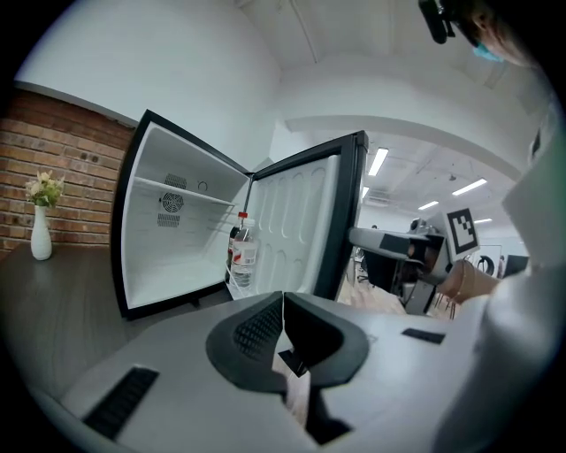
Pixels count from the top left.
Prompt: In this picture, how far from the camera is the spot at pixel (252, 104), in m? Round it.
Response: About 1.03 m from the camera.

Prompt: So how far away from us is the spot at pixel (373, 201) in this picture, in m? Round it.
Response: I'd say 4.61 m.

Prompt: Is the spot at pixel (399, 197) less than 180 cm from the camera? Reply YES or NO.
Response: NO

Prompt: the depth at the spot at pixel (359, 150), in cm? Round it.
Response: Close to 17 cm.

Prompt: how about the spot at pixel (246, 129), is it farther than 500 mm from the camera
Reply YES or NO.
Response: YES

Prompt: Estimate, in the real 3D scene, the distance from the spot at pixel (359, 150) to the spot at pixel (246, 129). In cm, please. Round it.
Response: roughly 128 cm

